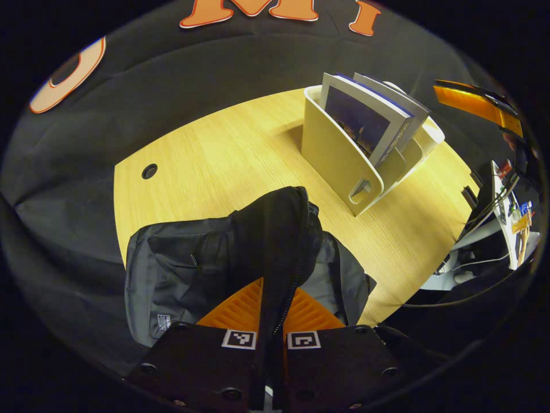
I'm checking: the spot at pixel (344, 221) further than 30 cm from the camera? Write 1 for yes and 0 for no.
1
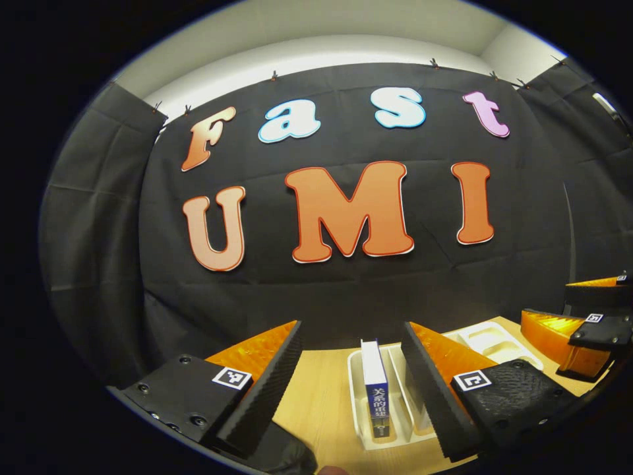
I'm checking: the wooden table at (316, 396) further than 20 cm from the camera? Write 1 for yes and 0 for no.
1
